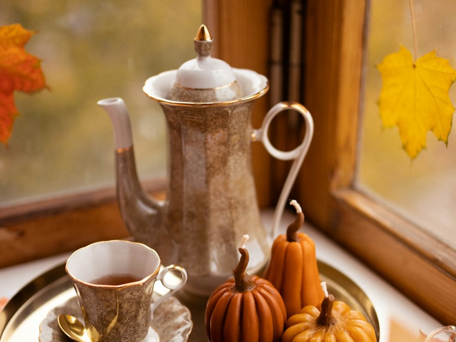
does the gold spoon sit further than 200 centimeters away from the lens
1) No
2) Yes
1)
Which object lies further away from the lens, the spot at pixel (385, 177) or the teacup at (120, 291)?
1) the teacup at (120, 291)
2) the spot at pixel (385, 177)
2)
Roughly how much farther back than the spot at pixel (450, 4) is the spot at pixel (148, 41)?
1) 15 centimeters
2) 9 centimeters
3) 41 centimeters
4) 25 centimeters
1)
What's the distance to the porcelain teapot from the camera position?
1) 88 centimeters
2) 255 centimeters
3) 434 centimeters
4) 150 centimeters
1)
